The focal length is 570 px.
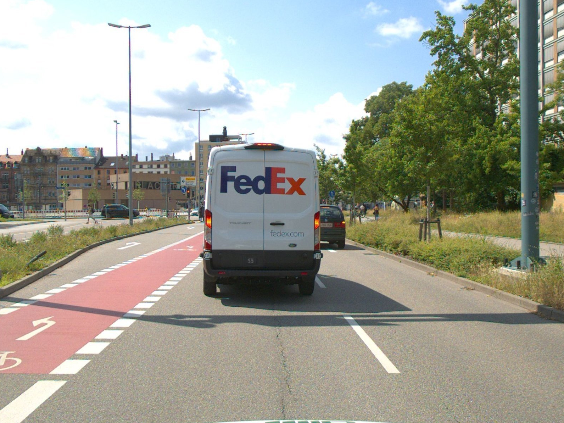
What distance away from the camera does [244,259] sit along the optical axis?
921 cm

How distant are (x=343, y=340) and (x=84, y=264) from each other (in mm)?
10143

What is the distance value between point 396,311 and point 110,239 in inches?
753

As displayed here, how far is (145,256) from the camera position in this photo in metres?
18.3

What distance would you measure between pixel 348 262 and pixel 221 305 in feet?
27.1

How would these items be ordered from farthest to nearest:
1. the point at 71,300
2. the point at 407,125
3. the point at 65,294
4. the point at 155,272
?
the point at 407,125
the point at 155,272
the point at 65,294
the point at 71,300

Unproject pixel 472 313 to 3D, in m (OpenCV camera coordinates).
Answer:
(2.84, 1.45, 8.57)

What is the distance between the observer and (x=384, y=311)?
8.77 metres

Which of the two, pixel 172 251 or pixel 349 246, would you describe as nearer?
pixel 172 251

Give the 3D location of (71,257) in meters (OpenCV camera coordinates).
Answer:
(-5.99, 1.25, 16.29)

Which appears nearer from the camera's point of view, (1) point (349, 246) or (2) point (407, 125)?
(2) point (407, 125)

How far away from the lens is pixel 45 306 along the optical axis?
8797mm

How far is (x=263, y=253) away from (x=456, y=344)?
3.54m

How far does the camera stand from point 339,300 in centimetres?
976

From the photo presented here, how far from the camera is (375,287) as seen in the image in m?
11.4

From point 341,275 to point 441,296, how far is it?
146 inches

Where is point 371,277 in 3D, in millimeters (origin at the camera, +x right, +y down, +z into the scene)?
(2054, 1443, 13121)

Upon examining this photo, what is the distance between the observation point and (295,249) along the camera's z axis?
9206mm

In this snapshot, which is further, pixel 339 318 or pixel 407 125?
pixel 407 125

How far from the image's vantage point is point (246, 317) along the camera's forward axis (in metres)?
8.22

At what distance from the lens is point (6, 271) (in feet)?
38.1

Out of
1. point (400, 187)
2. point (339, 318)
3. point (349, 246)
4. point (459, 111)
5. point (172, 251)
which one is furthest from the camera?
point (400, 187)

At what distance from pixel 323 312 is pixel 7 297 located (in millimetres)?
5346
